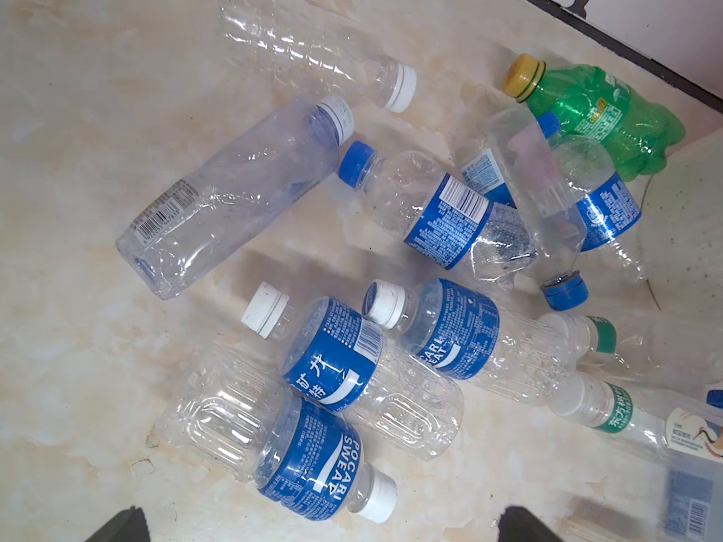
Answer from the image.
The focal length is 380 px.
If a vertical crop line were drawn between the white cap at (266, 305) and the green plastic bottle at (598, 105), which side, left or right, should you keep to retain the white cap at (266, 305)?

left

If this photo were printed as a transparency, would the green plastic bottle at (598, 105) appear on the right or left when viewed face-up?

right

